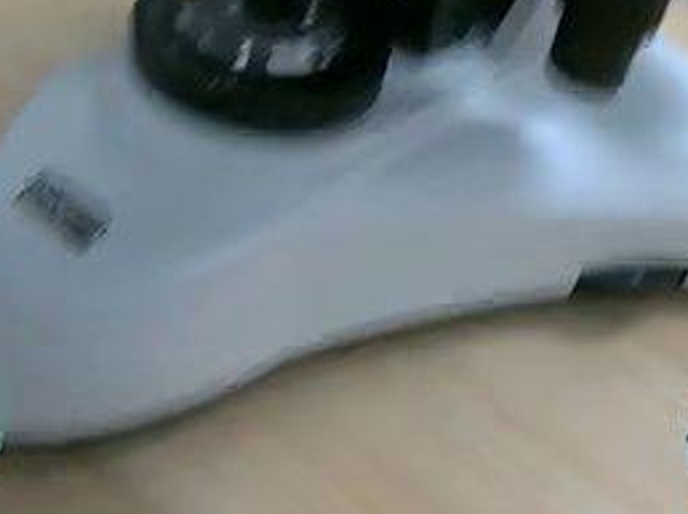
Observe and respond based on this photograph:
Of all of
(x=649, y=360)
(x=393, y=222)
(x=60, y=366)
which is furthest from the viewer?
(x=649, y=360)

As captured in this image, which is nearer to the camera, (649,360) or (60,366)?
(60,366)

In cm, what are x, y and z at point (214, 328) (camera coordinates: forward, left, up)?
(25.7, 3.1, -1.8)

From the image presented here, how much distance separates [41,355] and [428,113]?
119 millimetres

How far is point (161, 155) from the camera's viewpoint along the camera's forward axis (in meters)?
0.258

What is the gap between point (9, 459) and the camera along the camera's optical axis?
26.5 centimetres

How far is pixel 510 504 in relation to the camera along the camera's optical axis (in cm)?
27.9

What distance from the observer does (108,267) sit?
0.244m

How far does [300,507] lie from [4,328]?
8.5 centimetres

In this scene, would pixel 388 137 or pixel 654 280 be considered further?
pixel 654 280

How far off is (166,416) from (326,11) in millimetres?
115

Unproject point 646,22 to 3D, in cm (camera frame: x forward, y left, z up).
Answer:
(26.6, -7.6, 5.9)

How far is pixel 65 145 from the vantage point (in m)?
0.265

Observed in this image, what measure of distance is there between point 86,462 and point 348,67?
0.394 feet

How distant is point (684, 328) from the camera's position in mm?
347

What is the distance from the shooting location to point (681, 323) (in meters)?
0.348

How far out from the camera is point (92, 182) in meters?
0.257

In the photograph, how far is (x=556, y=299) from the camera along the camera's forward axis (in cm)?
34.6

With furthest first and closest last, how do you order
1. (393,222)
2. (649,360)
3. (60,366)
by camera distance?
(649,360) > (393,222) > (60,366)

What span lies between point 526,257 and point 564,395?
4.5 centimetres

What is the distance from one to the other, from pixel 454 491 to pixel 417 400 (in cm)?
3.3

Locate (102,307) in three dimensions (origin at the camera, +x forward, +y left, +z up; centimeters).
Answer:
(24.3, 5.5, -1.2)
